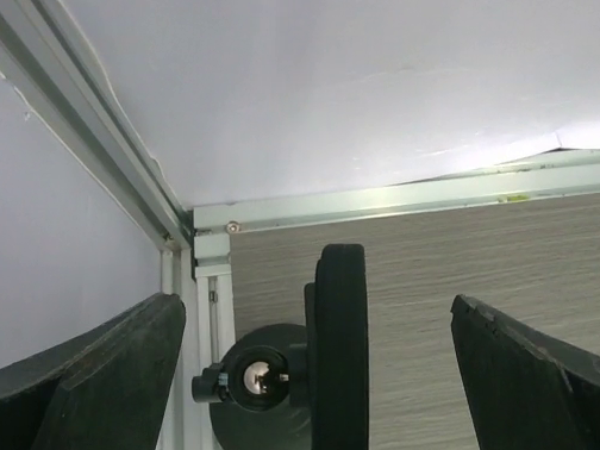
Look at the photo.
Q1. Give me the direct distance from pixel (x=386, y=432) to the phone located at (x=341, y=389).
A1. ~257 mm.

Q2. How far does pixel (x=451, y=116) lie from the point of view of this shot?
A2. ~376 mm.

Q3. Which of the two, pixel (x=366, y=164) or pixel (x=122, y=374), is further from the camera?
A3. Pixel (x=366, y=164).

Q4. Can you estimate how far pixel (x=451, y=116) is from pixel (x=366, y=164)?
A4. ~86 mm.

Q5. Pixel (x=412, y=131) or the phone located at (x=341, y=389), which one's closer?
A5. The phone located at (x=341, y=389).

